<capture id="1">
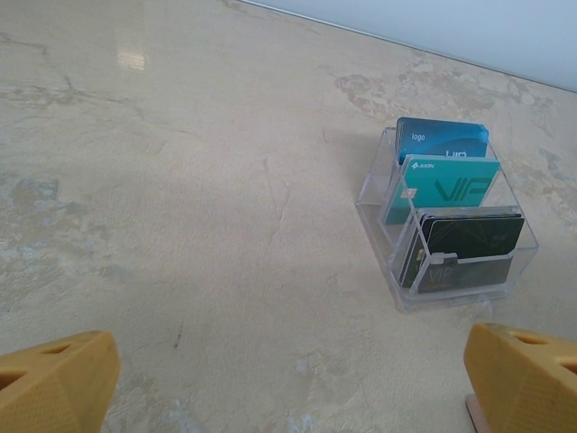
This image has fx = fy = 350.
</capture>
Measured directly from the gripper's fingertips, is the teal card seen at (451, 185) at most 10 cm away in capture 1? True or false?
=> False.
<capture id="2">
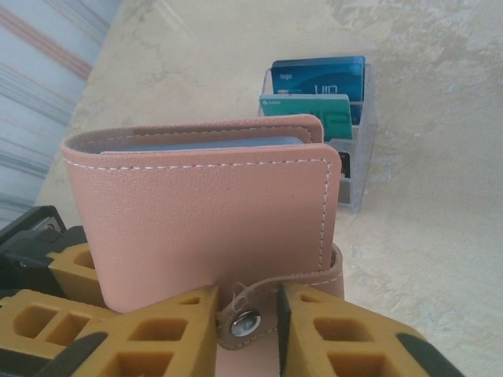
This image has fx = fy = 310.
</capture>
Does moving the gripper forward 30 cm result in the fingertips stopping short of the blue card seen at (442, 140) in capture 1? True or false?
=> False.
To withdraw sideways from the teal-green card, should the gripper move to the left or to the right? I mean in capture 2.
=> Left.
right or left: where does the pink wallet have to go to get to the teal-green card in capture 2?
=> Right.
